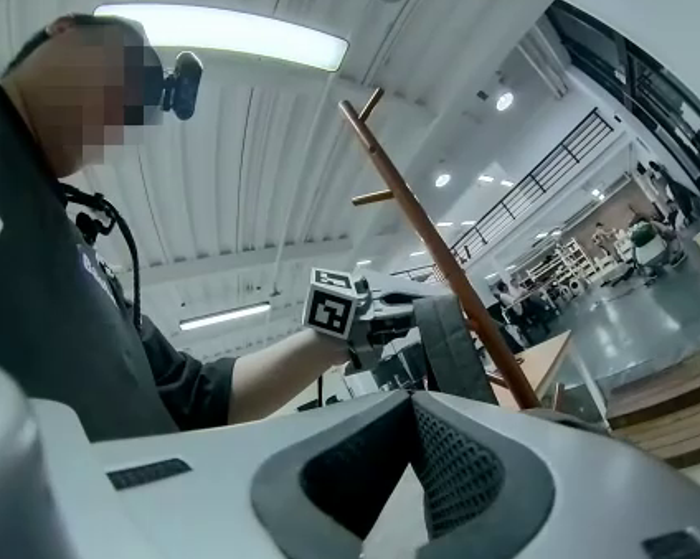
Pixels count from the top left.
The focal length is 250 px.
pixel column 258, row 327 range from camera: 4.56 metres
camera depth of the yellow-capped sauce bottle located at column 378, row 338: Not visible
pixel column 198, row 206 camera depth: 2.06 metres
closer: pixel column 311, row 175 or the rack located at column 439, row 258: The rack located at column 439, row 258
